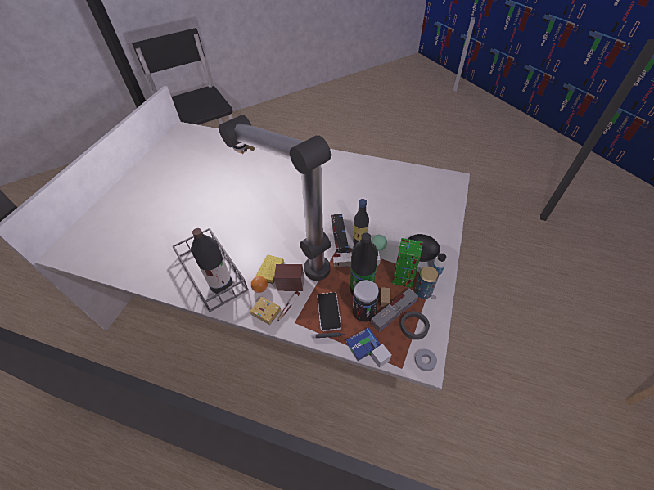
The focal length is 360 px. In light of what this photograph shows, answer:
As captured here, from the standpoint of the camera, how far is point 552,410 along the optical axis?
165.9cm

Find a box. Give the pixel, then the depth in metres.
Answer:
(385, 297), 1.311 metres

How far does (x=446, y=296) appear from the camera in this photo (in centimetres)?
134.7

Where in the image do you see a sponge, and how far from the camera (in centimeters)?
[269, 267], 142.2 centimeters

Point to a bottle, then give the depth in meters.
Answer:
(210, 262), 1.232 meters

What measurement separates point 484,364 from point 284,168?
1.40 meters

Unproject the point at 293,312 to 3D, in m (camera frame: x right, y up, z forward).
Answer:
(-0.122, -0.247, 1.322)

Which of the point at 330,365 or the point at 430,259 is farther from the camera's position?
the point at 330,365

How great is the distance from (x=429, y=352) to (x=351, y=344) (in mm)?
256

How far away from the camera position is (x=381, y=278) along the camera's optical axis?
1.40 m

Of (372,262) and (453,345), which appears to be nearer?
(372,262)

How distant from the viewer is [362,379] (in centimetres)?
177.1

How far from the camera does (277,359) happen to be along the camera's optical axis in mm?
1845

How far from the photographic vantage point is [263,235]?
5.123 ft

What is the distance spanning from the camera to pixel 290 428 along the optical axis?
1.64 metres

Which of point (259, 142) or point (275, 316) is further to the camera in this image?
point (275, 316)

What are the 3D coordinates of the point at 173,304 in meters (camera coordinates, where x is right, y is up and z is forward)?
(-0.574, -0.223, 1.358)

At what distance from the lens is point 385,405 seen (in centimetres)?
169.2

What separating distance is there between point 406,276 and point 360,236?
0.25 m

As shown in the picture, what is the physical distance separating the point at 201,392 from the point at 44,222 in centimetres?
101.1
